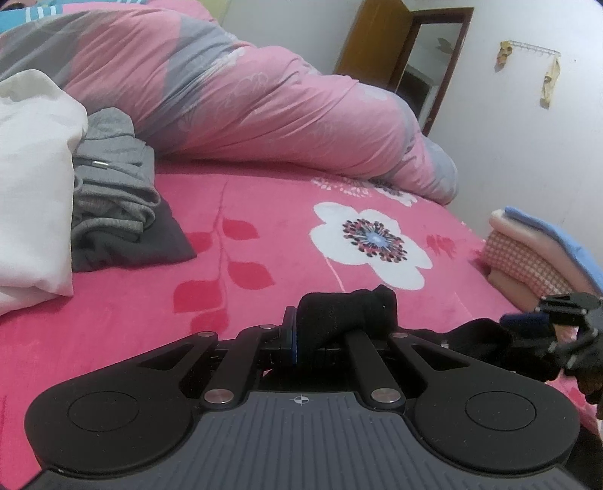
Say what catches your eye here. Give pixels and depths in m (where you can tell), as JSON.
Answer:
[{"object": "white garment", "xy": [33, 181]}, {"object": "bed", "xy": [263, 211], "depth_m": 0.400}, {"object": "black garment", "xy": [347, 317], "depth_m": 0.104}]

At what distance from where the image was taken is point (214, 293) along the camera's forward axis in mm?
238

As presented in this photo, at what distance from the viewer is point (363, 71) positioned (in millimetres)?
2011

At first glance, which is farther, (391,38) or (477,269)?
(391,38)

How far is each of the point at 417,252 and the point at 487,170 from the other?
1389 mm

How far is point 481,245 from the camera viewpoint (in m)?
0.691

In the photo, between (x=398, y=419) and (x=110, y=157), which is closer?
(x=398, y=419)

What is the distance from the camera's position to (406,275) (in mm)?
386

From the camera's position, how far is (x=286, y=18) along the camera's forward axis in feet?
5.694

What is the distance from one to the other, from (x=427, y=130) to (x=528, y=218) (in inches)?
69.29

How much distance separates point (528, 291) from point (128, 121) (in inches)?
29.04

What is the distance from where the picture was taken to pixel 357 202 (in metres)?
0.567

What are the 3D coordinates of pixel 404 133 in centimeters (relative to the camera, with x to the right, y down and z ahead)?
(27.3, -30.7, 68.4)

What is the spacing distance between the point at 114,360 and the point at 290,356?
0.131 m

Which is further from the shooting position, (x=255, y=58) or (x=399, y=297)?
(x=255, y=58)

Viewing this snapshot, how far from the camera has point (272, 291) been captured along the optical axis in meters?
0.269

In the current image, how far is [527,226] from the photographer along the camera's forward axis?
1.377 feet

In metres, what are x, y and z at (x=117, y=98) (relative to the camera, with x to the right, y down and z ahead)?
(-0.250, -0.202, 0.282)
